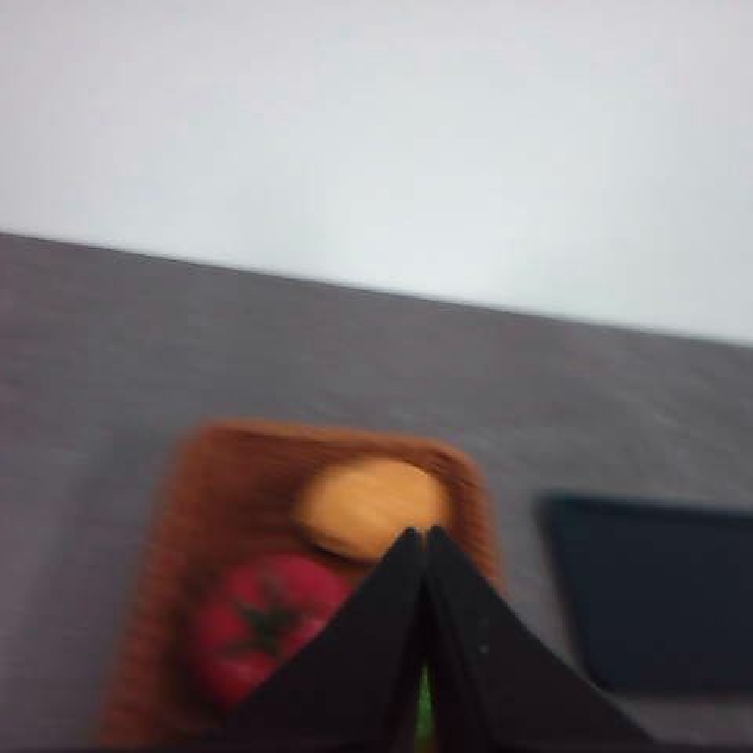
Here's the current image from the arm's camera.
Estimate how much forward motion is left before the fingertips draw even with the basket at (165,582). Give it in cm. 20.8 centimetres
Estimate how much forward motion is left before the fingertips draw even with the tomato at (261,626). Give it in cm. 18.3 centimetres
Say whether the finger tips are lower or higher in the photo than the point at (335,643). higher
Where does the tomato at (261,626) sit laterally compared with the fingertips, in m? left: 0.082 metres
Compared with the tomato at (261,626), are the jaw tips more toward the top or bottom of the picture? top
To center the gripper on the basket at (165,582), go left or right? left
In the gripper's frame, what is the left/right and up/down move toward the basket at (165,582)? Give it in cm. left: 13.7 centimetres; down: 16.1 centimetres
